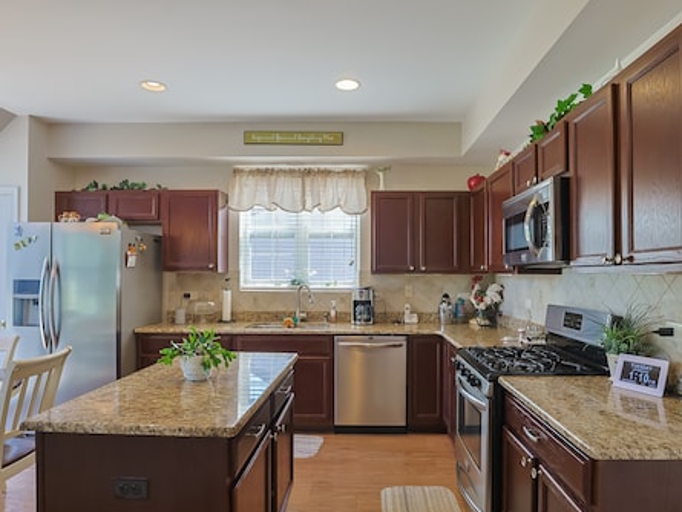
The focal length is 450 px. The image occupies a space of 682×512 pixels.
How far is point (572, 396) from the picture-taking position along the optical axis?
174 cm

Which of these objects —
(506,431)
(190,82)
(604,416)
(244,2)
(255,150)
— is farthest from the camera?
(255,150)

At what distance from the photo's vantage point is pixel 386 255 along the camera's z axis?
4.23m

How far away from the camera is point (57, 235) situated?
3.92 m

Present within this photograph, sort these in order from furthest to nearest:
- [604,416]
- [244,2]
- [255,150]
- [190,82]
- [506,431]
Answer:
1. [255,150]
2. [190,82]
3. [244,2]
4. [506,431]
5. [604,416]

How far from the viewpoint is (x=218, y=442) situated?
1.48 m

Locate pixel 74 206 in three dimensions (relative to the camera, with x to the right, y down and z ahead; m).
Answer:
(-2.50, -0.46, 4.47)

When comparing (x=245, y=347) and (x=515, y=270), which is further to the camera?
(x=245, y=347)

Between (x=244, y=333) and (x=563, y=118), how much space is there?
2956 mm

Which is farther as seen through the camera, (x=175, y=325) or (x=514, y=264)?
(x=175, y=325)

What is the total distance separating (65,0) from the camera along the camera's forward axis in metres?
2.47

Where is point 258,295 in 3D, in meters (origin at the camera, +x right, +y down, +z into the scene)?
(-0.82, 0.40, 4.65)

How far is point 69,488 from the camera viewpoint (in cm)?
152

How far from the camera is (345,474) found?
3075 millimetres

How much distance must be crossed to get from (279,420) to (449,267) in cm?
244

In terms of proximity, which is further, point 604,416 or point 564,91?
point 564,91

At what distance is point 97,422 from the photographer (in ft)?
4.93

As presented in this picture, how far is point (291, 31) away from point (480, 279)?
9.19 feet

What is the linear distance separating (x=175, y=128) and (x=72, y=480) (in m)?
3.44

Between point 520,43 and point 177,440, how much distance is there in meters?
2.64

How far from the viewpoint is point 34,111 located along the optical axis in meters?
4.13

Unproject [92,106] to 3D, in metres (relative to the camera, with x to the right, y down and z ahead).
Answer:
(-2.06, -1.24, 3.98)

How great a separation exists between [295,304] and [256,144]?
1.57 meters
